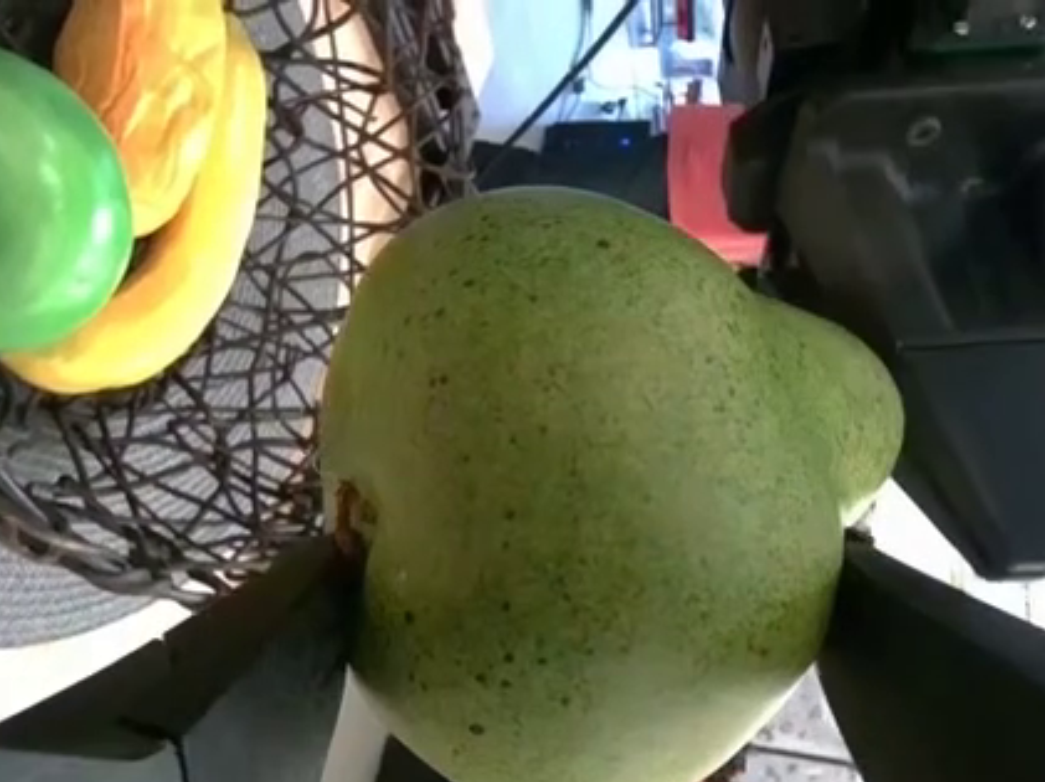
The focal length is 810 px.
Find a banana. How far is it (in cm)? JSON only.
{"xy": [140, 333], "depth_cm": 29.5}
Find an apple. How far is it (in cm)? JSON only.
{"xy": [13, 256], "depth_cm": 20.5}
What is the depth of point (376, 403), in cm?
9.0
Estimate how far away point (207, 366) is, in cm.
38.2
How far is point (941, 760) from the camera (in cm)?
7.7
